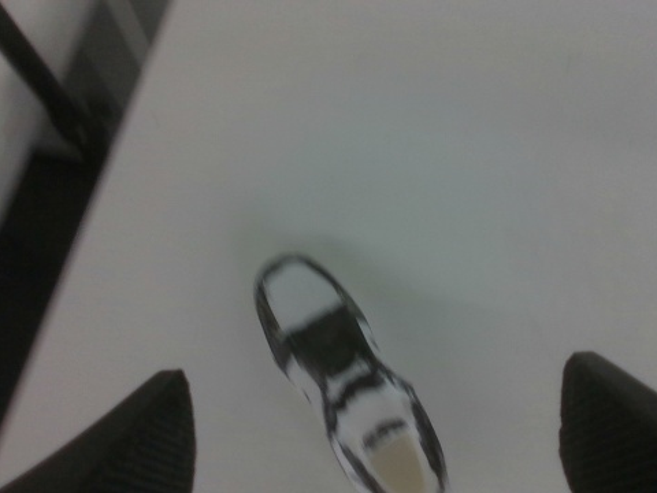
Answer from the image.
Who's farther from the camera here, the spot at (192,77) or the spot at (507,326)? the spot at (192,77)
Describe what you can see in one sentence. A blurry, elongated black-and-white object with a tan patch near its lower end lies on a pale, plain surface, with two dark gripper fingers at the lower corners and dark shapes off to the left.
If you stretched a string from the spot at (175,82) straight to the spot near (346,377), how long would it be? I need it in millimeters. 244 mm
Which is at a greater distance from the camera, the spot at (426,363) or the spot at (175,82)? the spot at (175,82)
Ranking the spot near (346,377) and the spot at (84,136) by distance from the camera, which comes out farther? the spot at (84,136)
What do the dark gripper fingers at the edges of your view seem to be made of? They look like they are made of black rubber or plastic.
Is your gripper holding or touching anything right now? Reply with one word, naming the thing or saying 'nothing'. Nothing
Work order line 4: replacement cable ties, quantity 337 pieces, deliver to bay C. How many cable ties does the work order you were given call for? The work order calls for 337 pieces.
